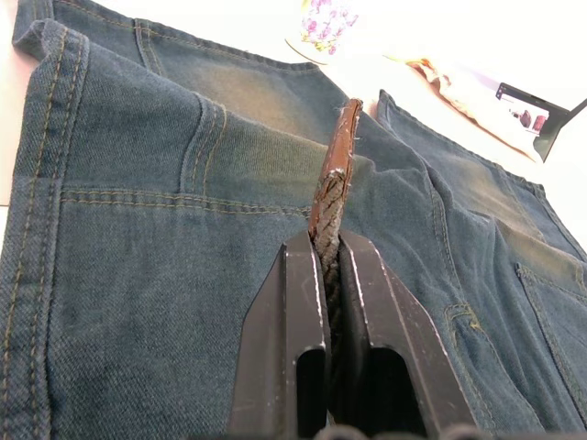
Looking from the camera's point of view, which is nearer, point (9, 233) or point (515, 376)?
point (9, 233)

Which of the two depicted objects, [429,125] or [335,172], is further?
[429,125]

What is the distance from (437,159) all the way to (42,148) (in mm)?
366

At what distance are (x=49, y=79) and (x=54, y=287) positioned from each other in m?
0.10

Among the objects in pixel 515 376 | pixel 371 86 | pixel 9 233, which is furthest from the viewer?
pixel 371 86

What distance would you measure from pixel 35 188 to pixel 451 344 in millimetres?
218

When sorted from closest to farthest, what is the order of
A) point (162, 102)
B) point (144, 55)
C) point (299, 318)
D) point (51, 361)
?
point (299, 318) < point (51, 361) < point (162, 102) < point (144, 55)

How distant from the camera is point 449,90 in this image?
1.974 ft

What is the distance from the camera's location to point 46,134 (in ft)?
0.52

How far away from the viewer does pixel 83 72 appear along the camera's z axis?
6.56 inches

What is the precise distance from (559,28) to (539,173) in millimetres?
651

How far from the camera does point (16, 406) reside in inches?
3.92

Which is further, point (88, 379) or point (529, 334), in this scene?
point (529, 334)

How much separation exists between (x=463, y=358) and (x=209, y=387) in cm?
14.4

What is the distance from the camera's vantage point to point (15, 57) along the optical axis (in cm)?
21.3

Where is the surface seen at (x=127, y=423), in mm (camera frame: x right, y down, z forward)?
(-51, 63, 109)

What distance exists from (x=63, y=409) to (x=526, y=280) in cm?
32.2

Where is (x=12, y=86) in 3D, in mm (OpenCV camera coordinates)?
(-156, -73, 198)

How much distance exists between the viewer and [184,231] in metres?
0.17

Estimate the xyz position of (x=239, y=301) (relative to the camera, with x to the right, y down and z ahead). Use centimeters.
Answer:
(-2.4, 3.7, 16.2)

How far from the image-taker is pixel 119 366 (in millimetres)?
118

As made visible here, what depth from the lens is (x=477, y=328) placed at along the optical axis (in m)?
0.22

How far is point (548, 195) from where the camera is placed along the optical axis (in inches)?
21.28
